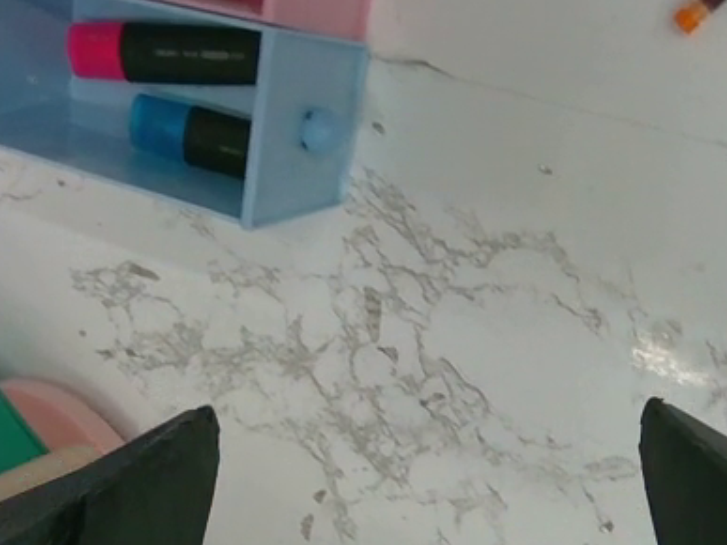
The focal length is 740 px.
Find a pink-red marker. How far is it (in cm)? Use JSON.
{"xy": [164, 53], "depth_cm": 33.9}
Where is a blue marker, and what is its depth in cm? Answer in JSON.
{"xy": [190, 134], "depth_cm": 34.5}
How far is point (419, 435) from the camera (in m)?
0.361
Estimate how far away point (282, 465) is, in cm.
39.4
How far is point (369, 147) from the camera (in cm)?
33.8
